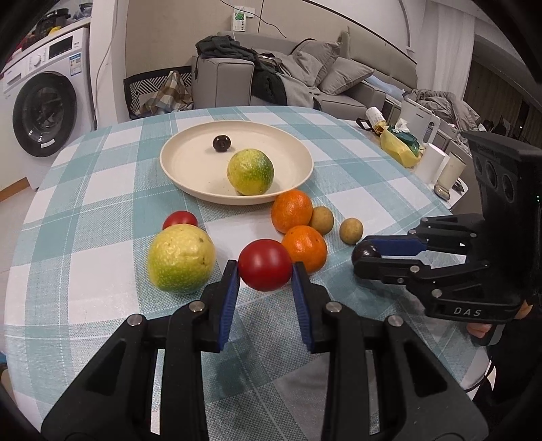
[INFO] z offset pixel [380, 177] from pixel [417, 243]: 172 mm
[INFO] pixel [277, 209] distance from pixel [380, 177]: 238 mm
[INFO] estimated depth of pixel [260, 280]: 107 mm
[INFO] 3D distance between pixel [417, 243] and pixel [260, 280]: 139 mm
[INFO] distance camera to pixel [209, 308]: 78 mm
